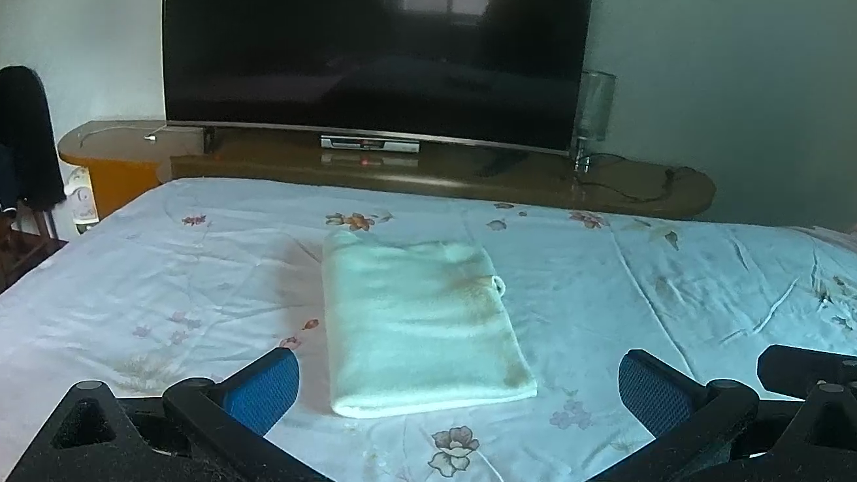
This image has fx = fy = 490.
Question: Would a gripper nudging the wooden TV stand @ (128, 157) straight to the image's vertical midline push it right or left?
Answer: right

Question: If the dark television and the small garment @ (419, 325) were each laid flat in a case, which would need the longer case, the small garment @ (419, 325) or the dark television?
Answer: the dark television

